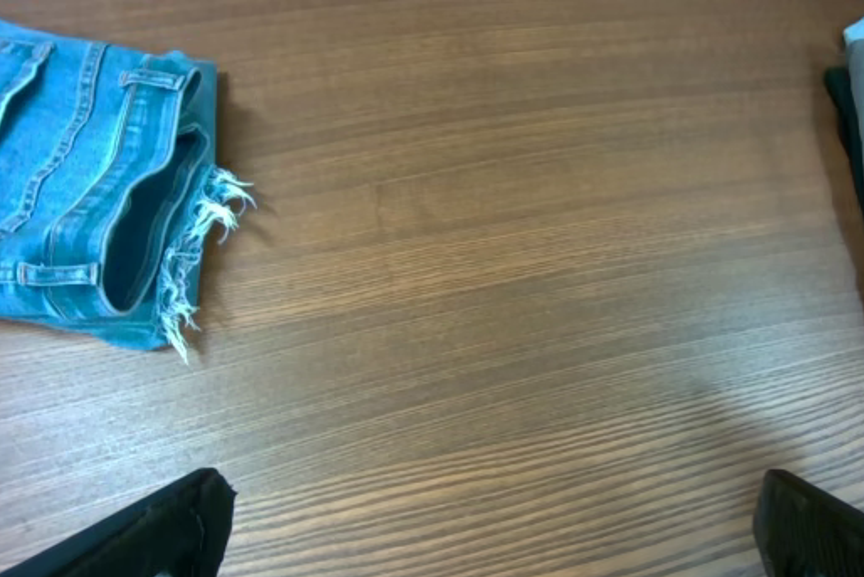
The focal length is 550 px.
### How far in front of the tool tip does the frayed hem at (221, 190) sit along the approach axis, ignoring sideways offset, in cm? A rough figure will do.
About 32 cm.

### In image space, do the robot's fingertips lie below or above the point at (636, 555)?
Above.

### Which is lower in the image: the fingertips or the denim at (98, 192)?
The fingertips.

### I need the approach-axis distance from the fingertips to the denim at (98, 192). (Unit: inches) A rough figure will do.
About 11 in.

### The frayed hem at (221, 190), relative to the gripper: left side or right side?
Left.

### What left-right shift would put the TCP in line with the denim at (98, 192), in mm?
254 mm left.

